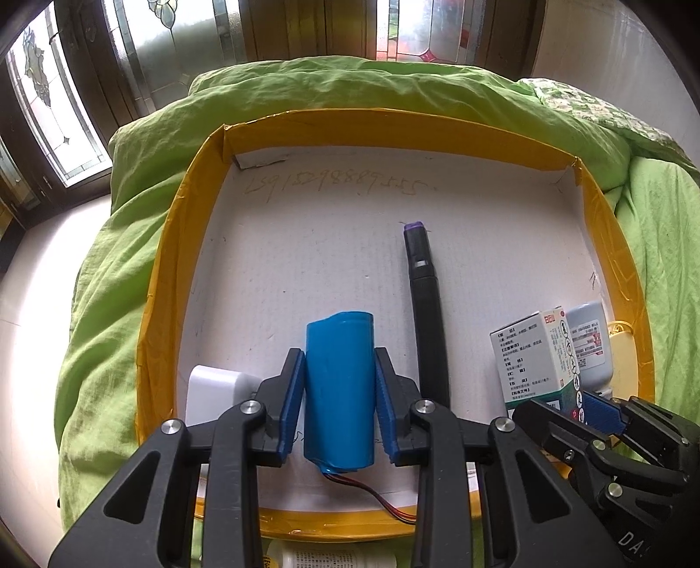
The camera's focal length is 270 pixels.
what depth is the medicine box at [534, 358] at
0.100 metres
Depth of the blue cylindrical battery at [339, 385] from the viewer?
0.099 metres
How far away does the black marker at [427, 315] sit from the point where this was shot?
0.128 metres
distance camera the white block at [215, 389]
0.088 metres
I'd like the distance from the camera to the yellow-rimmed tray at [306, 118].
0.158 metres
